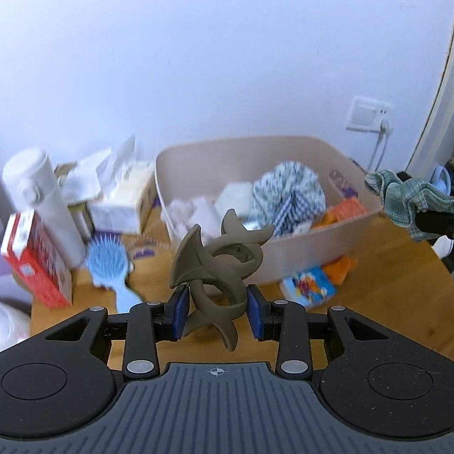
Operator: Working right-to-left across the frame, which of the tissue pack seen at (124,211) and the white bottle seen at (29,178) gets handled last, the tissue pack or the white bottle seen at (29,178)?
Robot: The white bottle
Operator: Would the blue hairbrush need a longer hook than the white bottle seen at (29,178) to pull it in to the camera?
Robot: Yes
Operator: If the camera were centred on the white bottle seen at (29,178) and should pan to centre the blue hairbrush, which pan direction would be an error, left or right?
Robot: Left
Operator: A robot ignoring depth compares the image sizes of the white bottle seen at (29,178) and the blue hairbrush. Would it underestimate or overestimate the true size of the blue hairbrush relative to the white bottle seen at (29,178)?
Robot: Underestimate
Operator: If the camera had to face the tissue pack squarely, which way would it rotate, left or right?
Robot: Left
